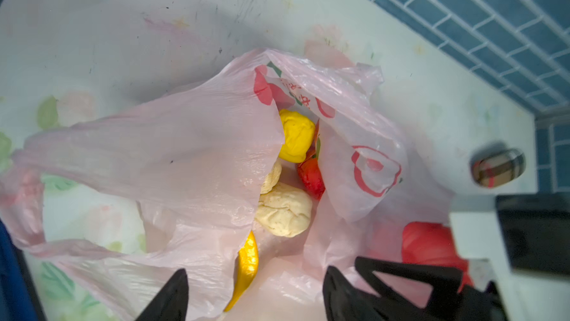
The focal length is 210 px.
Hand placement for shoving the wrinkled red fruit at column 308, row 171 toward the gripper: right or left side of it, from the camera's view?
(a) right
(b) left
(a)
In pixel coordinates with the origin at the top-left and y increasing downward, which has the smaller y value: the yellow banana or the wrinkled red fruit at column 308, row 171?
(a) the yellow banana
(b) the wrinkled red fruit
(b)
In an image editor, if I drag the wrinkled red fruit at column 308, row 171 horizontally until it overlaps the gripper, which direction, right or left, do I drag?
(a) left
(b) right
(a)
